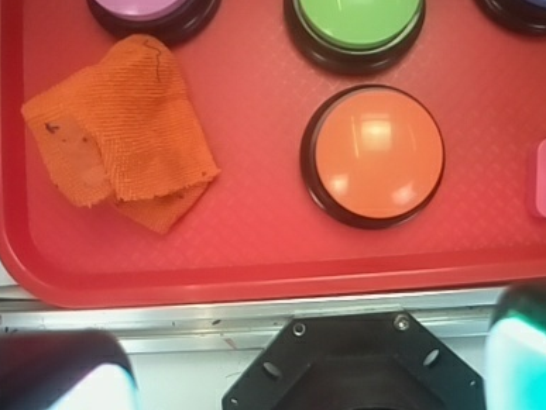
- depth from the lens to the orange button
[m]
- 0.254 m.
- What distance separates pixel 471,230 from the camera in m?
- 0.277 m.
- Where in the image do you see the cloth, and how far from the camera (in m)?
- 123,137, 0.239 m
